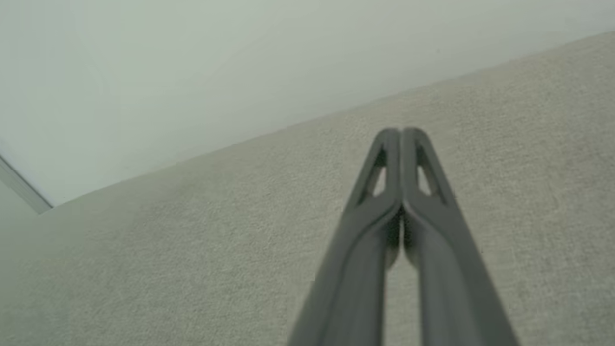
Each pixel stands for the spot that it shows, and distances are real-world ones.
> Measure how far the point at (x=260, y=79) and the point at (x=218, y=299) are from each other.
46.7 cm
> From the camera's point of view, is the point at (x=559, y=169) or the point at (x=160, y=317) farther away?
The point at (x=160, y=317)
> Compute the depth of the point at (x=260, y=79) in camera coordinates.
72.5 cm
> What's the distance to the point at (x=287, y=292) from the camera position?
29.6 cm
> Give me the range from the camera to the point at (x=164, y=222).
46.8 cm
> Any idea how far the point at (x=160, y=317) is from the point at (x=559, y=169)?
29.8 cm
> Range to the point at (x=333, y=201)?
34.9 cm
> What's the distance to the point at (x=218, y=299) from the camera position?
32.7 cm
